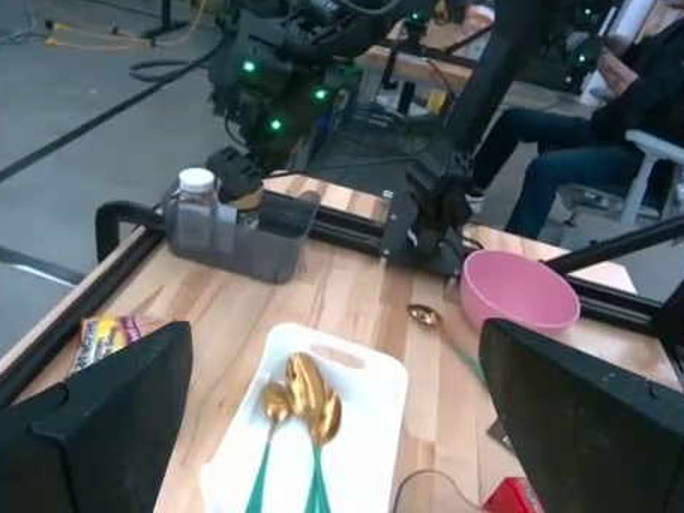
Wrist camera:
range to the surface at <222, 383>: 50.5 centimeters
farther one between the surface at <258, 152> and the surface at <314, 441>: The surface at <258, 152>
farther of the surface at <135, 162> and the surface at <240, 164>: The surface at <135, 162>
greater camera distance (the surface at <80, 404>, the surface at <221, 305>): The surface at <221, 305>
